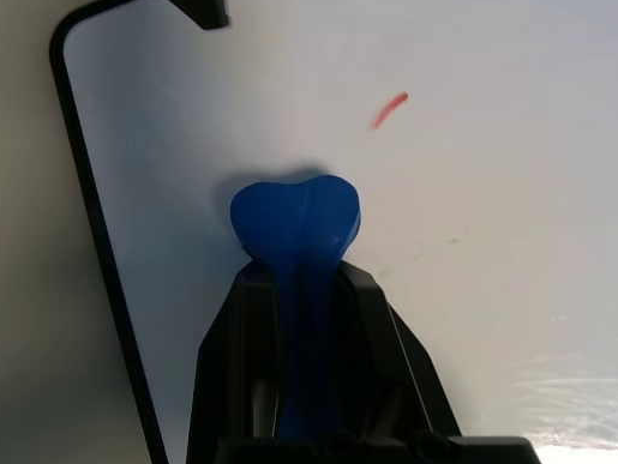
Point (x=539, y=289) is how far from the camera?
0.154 m
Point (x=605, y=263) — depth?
0.153 m
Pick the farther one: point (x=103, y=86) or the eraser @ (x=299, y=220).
point (x=103, y=86)
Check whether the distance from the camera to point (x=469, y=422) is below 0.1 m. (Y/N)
N
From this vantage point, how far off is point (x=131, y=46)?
0.160 m
